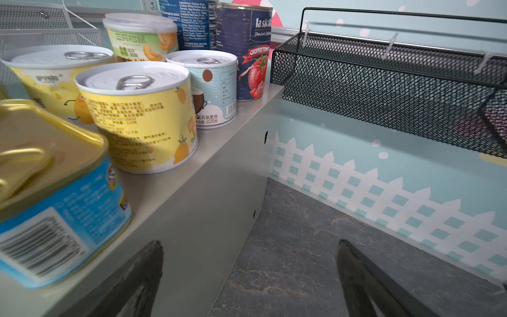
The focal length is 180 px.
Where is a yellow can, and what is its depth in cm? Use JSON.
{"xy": [136, 95], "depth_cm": 11.0}
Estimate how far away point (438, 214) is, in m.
0.469
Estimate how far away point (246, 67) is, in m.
0.238
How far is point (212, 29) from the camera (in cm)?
26.4
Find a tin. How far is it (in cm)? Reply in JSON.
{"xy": [66, 208], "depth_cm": 7.4}
